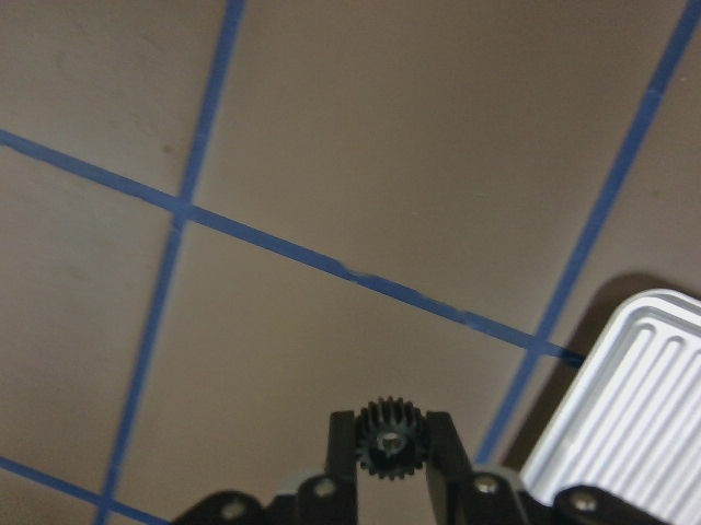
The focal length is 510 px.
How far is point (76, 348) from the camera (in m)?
0.339
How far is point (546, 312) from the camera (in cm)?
31.0
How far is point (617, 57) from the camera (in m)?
0.272
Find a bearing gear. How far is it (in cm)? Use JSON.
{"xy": [390, 427], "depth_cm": 14.1}
